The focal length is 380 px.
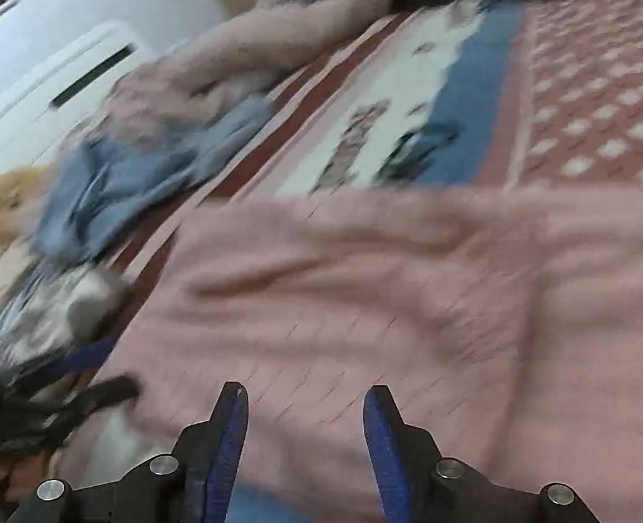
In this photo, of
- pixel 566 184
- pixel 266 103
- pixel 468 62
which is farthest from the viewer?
pixel 266 103

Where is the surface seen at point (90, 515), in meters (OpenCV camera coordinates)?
(-0.049, 0.053, 0.057)

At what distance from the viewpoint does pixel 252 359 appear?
20.6 centimetres

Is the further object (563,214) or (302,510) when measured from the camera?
(563,214)

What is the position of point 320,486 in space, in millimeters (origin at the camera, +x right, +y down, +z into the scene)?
(1, 100, 151)

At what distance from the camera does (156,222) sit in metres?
0.542

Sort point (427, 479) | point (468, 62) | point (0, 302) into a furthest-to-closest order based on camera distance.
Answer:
point (0, 302) → point (468, 62) → point (427, 479)

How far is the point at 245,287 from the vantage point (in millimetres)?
242

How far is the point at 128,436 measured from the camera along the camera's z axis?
9.75 inches

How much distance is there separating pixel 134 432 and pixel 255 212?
189 mm

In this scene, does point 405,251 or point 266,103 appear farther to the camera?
point 266,103

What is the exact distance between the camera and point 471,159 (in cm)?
28.5

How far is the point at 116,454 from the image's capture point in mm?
239

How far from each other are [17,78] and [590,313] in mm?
2017

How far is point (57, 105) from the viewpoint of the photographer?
127.7cm

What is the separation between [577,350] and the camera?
0.457 ft

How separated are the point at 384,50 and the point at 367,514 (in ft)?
2.337

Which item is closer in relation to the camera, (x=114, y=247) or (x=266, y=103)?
(x=114, y=247)

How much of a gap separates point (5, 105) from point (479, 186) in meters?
1.755

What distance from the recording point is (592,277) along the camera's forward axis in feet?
0.496

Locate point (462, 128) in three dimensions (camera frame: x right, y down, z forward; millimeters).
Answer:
(132, -127, 330)

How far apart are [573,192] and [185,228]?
283mm

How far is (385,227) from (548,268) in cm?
9.1
